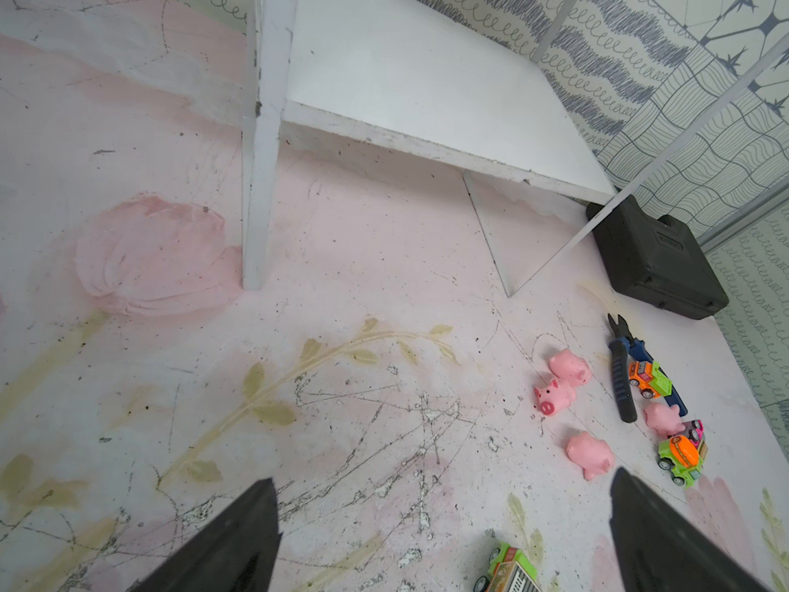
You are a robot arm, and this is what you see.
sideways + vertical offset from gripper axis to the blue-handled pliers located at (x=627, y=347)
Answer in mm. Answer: The in-plane displacement from the gripper axis to the blue-handled pliers located at (x=627, y=347) amounts to 242 mm right and 173 mm down.
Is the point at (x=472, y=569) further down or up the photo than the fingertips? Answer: The point at (x=472, y=569) is further down in the photo.
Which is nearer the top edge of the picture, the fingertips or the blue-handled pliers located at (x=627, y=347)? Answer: The blue-handled pliers located at (x=627, y=347) is nearer the top of the picture than the fingertips.
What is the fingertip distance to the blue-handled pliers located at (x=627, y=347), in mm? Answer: The blue-handled pliers located at (x=627, y=347) are 441 mm away.
